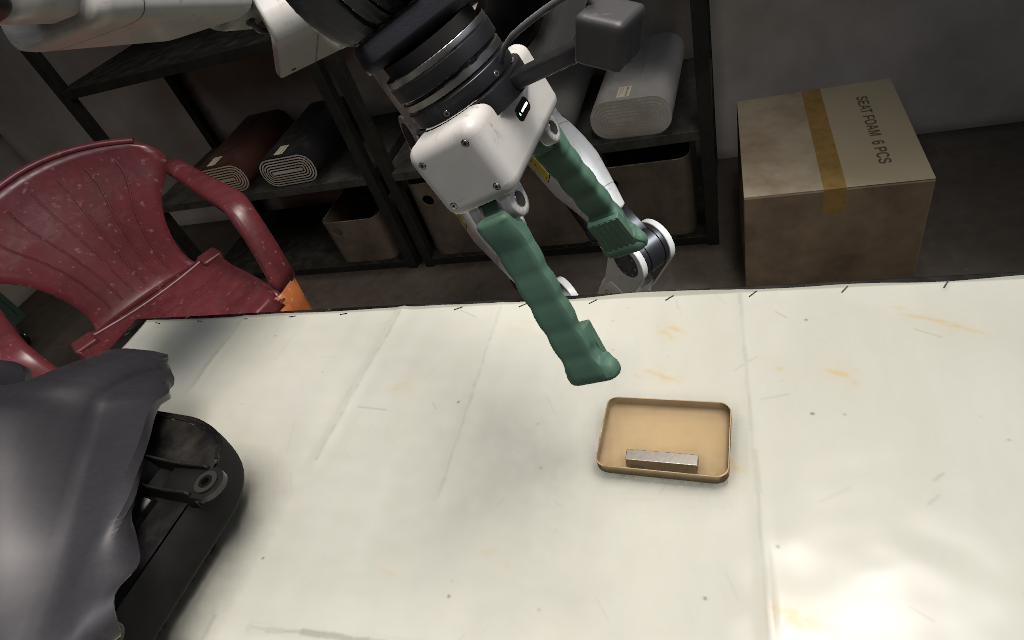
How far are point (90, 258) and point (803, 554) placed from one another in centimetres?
183.8

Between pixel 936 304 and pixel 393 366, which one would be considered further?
pixel 393 366

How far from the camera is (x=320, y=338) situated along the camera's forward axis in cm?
77.8

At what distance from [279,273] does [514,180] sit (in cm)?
136.3

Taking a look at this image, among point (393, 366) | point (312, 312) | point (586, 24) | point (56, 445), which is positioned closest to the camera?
point (586, 24)

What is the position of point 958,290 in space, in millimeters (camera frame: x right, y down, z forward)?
(417, -28, 559)

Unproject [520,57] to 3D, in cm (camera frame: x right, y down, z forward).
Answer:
(0.5, -14.8, 33.7)

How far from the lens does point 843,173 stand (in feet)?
4.67

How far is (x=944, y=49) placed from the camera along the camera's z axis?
175.5cm

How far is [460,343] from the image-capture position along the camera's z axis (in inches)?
27.45

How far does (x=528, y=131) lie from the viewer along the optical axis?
0.33 meters

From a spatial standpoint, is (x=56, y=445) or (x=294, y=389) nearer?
(x=56, y=445)

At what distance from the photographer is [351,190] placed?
7.712 ft

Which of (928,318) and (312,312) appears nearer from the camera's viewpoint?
(928,318)

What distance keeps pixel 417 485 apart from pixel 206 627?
216 millimetres

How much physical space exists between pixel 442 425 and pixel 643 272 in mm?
627

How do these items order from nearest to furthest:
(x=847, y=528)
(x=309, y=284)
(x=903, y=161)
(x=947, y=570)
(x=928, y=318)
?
(x=947, y=570) < (x=847, y=528) < (x=928, y=318) < (x=903, y=161) < (x=309, y=284)

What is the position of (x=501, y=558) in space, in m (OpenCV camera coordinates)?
(-0.009, 0.198, 0.496)

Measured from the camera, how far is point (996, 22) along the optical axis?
1.68 metres

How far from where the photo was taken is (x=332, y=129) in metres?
2.10

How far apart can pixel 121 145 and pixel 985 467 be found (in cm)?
191.9

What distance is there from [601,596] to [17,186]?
5.871ft

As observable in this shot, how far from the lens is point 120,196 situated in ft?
5.39
